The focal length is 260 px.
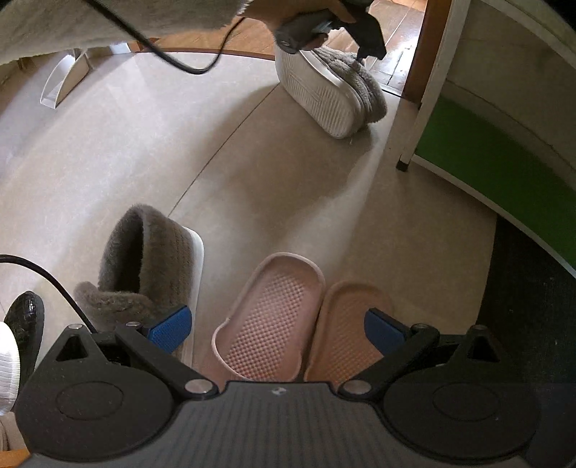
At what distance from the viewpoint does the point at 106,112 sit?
409 mm

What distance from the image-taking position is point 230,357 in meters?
0.215

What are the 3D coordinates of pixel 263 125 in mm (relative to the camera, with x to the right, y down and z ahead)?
(-27, -150, 322)

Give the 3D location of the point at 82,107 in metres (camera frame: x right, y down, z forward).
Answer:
(-0.529, -0.344, 0.457)

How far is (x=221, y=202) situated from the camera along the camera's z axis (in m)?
0.280

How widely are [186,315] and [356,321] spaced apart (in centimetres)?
15.8

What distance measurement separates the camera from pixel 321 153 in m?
0.293

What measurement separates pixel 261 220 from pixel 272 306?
0.089 metres

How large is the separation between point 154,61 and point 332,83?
1.711ft

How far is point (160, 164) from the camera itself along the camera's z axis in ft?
1.041

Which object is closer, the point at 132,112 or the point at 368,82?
the point at 368,82

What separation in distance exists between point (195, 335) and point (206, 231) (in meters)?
0.109

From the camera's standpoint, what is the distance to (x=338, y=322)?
0.716ft

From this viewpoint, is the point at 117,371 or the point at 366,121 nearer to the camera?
the point at 117,371

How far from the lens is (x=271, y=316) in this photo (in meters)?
0.226

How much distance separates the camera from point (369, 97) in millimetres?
268

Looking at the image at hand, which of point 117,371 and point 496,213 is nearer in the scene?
point 117,371

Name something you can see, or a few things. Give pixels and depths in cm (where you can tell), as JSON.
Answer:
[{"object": "white furniture leg", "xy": [428, 106], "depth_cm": 20.2}, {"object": "grey fleece slipper", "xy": [144, 267]}, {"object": "black cable", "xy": [54, 280]}, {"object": "pale tiled floor", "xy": [107, 162], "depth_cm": 34.0}, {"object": "green panel", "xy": [486, 155], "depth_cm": 21.8}, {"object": "dark shoe", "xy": [25, 320]}]
